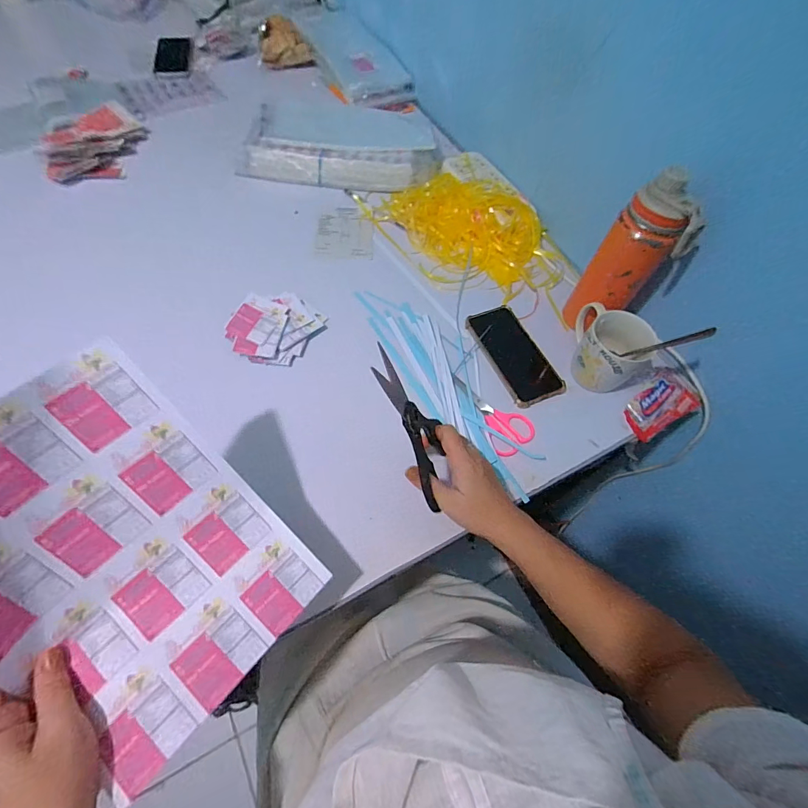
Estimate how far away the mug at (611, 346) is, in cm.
55.3
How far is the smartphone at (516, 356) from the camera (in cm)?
59.1
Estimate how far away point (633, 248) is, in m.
0.50
